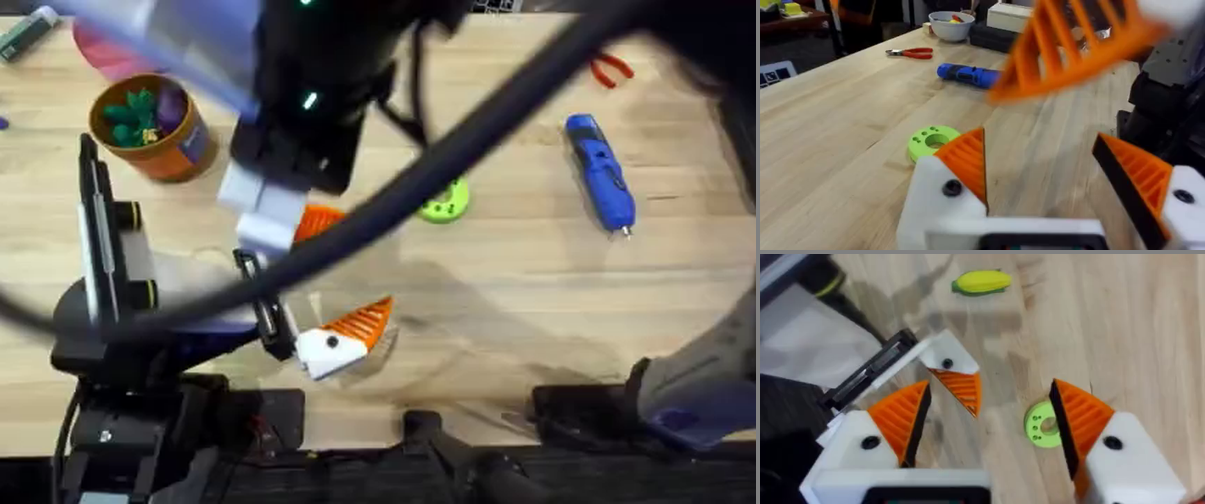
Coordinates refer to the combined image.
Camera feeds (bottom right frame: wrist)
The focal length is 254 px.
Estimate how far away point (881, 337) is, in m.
0.400
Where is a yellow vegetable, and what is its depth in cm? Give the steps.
Pixel: (982, 281)
Edge pixels: (950, 285), (1011, 280)
Size in the image = √((1011 - 950)² + (285 - 280)²) = 61 px
True size ≈ 9.0 cm
Depth = focal length × true size / size in the image = 254 × 9.0 / 61 = 37.5 cm
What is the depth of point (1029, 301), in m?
0.415
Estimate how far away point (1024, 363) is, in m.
0.441
